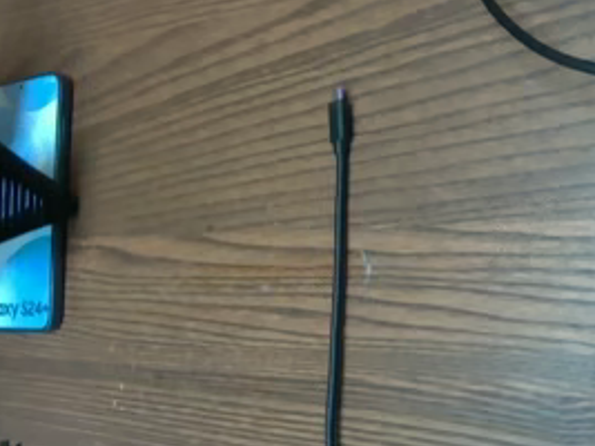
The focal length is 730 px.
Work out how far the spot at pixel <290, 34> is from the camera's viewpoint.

The depth is 384 millimetres.

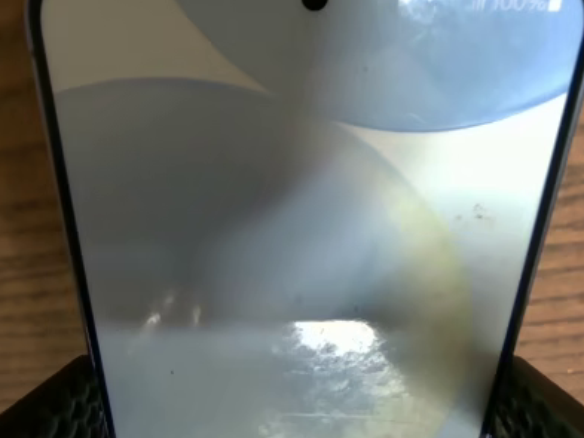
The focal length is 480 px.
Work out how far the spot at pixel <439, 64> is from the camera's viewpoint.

The depth is 65 millimetres.

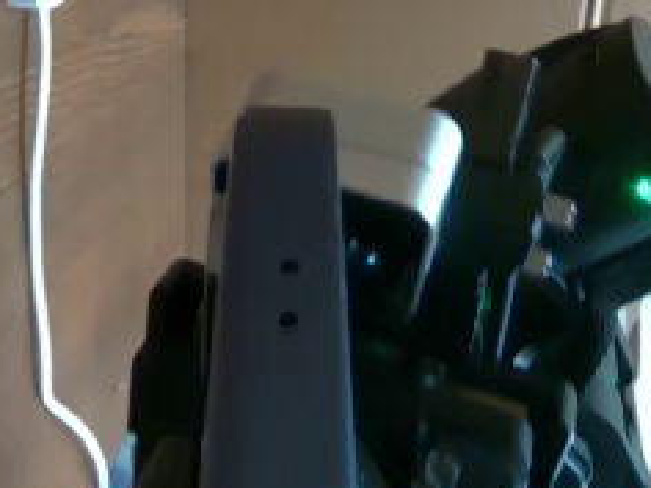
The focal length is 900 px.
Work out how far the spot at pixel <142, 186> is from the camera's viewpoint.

The depth is 892 millimetres.

